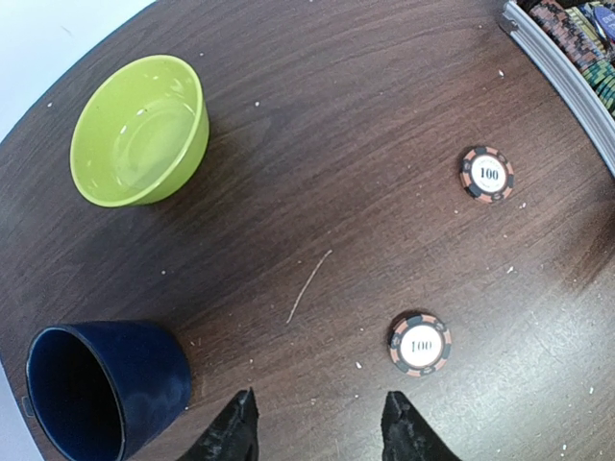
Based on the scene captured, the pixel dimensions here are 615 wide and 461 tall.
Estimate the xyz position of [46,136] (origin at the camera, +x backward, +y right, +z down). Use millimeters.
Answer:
(-255, -293, -113)

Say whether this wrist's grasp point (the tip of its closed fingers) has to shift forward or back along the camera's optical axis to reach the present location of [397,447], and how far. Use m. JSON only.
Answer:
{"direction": "back", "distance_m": 0.020}

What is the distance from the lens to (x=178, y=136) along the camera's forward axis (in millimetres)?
224

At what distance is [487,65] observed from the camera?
0.703 ft

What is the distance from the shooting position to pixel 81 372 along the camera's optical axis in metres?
0.176

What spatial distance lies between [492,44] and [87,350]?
1.317 feet

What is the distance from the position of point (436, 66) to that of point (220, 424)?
0.264 metres

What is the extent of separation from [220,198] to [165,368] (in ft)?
0.399

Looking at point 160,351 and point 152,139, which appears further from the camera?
point 152,139

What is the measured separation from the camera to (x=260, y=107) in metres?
0.228

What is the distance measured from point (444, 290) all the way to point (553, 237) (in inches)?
3.77

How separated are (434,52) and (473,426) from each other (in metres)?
0.286

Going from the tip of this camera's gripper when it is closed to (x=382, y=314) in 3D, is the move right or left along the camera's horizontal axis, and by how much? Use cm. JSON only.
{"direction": "right", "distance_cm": 4.2}

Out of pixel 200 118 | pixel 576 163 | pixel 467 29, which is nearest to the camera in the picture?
pixel 200 118

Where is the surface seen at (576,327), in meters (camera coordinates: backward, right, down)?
(-0.182, 0.194, 0.065)

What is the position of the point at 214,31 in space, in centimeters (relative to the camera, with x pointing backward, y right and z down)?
(-24.5, -9.3, -19.2)

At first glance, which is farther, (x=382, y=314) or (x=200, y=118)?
(x=382, y=314)

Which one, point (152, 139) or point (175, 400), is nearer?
point (175, 400)

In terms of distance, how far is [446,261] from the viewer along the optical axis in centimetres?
20.0

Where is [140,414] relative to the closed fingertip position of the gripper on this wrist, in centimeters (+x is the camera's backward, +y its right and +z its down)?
(-4.3, -9.3, 3.8)

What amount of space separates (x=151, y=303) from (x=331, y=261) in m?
0.137

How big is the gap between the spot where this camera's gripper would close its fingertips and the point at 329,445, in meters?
0.133

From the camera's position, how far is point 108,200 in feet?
0.611

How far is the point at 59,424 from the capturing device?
0.138m

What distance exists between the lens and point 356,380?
7.74 inches

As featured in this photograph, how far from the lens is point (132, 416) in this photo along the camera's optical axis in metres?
0.127

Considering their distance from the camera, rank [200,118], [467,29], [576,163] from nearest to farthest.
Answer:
1. [200,118]
2. [576,163]
3. [467,29]
